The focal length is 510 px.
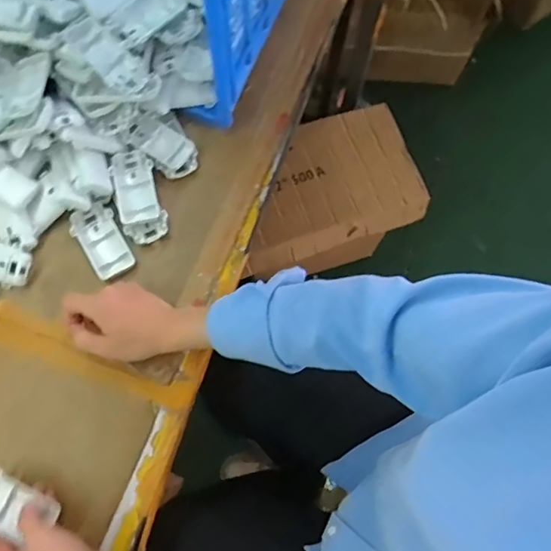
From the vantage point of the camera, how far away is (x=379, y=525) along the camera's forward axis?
17.28 inches

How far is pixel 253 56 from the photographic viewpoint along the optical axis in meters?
0.645

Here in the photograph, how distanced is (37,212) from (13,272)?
0.074 metres

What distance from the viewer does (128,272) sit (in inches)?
23.16

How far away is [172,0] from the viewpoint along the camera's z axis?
58.1 cm

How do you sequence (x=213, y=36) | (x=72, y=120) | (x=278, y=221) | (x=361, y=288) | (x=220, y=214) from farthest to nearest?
(x=278, y=221), (x=220, y=214), (x=72, y=120), (x=213, y=36), (x=361, y=288)

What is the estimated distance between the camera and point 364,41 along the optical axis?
41.89 inches

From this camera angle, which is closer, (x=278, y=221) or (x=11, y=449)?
(x=11, y=449)

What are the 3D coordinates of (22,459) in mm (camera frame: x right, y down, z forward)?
(-271, 197, 527)

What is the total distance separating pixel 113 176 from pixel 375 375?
1.252 feet

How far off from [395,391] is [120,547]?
0.326 meters

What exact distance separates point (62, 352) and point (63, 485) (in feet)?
0.466

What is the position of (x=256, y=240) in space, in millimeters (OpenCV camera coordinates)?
(-41, -74, 1076)

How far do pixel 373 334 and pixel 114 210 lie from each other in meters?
0.350

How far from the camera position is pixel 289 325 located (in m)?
0.461

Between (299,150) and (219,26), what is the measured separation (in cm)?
65.7

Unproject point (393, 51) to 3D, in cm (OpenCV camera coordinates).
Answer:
(33.4, -63.4, 148.3)

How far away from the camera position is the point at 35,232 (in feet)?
1.904

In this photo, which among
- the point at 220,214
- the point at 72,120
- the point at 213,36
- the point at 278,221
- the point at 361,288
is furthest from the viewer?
the point at 278,221

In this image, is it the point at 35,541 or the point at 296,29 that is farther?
the point at 296,29

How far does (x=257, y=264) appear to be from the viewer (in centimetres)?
108.2

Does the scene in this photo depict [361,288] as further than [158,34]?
No

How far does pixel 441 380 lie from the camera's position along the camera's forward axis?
1.228ft
